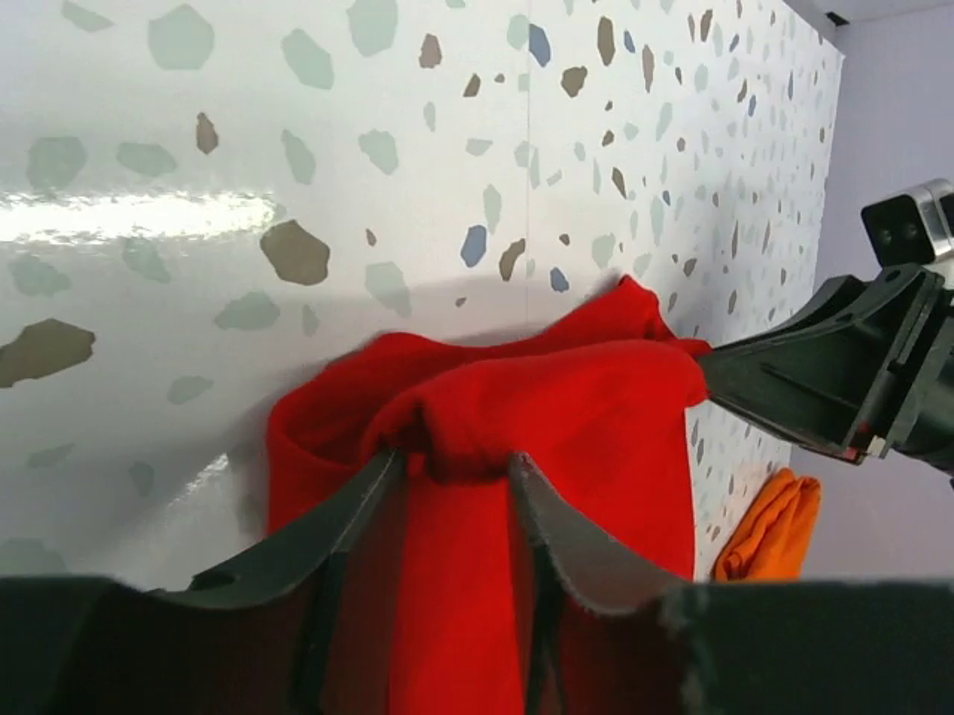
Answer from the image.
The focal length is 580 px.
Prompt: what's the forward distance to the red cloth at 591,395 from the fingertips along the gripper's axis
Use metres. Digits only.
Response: 0.038

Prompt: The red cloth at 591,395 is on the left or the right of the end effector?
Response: right

